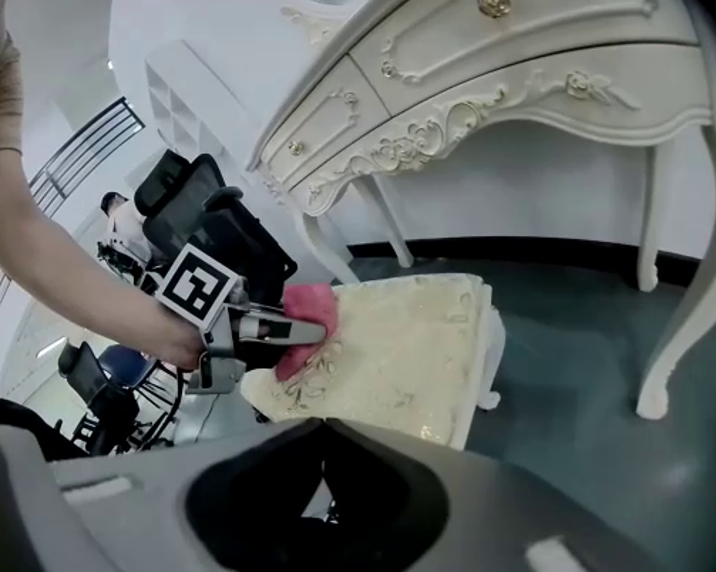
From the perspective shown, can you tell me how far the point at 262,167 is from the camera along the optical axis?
1.846ft

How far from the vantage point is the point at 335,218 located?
1.373 meters

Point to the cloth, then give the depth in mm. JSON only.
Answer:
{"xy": [306, 306], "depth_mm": 270}

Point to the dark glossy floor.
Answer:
(580,377)

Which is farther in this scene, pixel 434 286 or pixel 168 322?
pixel 434 286

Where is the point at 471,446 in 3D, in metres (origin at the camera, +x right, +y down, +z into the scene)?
(0.287, 0.369, 0.408)

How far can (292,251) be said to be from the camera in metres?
1.305

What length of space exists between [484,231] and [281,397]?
34.80 inches

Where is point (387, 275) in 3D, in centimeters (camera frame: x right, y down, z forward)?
(16.1, -5.8, 116.4)

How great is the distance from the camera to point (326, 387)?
0.217 meters

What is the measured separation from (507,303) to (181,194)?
1.447 meters

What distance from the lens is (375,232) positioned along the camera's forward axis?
1.233 meters

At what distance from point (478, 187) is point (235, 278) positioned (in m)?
0.811

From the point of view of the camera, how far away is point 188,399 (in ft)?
4.200

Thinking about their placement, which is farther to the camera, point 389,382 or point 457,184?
point 457,184

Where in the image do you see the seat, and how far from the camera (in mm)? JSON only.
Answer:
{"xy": [416, 355], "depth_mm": 195}

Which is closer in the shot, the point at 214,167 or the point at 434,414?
the point at 434,414

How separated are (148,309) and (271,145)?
1.549ft

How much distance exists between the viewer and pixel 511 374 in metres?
0.493

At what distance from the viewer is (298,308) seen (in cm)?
26.8
